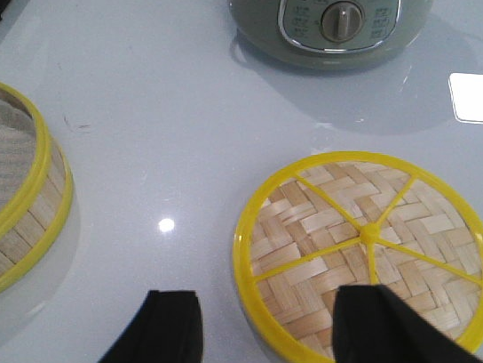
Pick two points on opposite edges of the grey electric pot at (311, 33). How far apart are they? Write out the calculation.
Real span ≈ 19.5 cm
Opposite edges: (244, 33), (417, 33)
Span in the image = 417 − 244 = 173 px
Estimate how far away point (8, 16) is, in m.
0.572
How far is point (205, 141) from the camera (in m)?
0.461
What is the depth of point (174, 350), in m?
0.084
